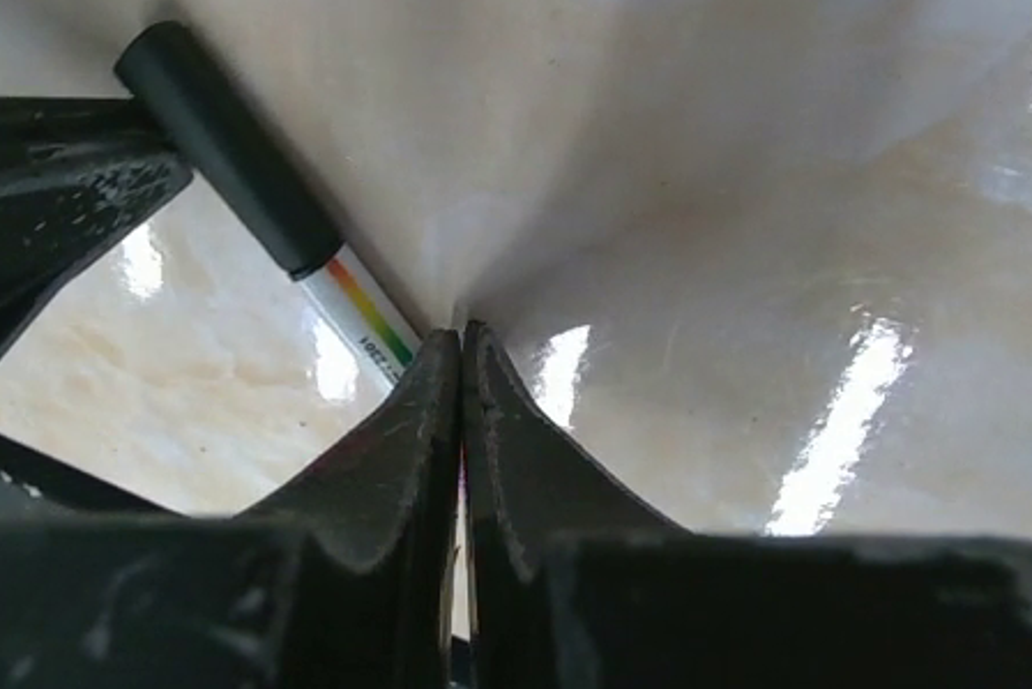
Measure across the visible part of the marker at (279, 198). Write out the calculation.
Physical size ≈ 1.1 cm
Edges: (247, 226), (302, 180)
Apparent size = √((302 - 247)² + (226 - 180)²) = 72 px
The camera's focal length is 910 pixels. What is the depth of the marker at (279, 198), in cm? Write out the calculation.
Depth = focal length × physical size / apparent size = 910 × 1.1 / 72 = 13.9 cm
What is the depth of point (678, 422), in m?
0.145
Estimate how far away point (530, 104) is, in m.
0.122
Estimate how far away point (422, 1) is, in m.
0.119
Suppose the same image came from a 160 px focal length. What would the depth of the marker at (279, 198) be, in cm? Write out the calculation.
Depth = focal length × physical size / apparent size = 160 × 1.1 / 72 = 2.4 cm
